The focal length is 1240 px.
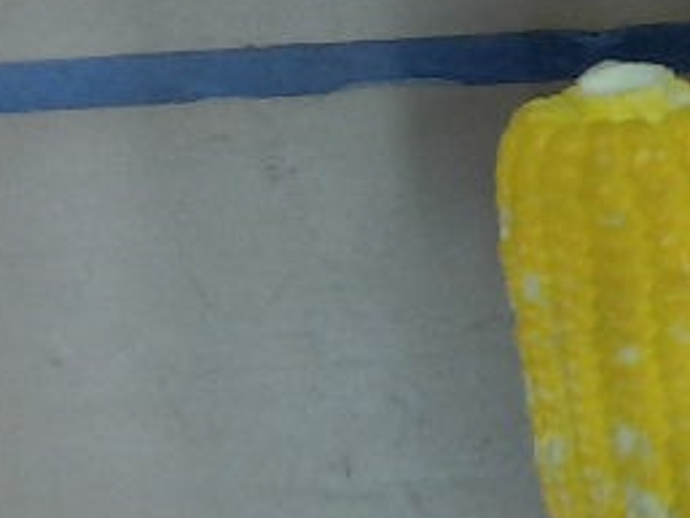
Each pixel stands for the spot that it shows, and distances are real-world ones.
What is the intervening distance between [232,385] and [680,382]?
0.10m

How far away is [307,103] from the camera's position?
24.4 cm

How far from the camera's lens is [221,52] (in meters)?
0.24

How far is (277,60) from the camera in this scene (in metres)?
0.24

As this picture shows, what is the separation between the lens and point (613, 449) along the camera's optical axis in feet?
0.68

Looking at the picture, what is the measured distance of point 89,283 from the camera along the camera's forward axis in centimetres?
26.4

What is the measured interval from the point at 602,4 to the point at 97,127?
0.331ft

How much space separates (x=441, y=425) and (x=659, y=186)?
89mm

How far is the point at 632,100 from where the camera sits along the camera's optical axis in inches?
8.02

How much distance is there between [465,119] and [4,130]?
3.54 inches

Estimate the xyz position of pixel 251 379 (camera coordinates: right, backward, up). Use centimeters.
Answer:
(-1.9, -26.6, -2.5)

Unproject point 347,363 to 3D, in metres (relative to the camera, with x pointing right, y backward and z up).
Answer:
(0.001, -0.262, -0.022)

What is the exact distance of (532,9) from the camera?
231 millimetres

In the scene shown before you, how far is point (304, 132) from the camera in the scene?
0.25 meters

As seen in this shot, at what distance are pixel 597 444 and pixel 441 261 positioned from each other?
58 millimetres

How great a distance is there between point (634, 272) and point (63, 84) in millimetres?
119

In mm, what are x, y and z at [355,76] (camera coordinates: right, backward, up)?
(2, -240, 35)

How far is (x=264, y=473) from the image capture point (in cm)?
27.4
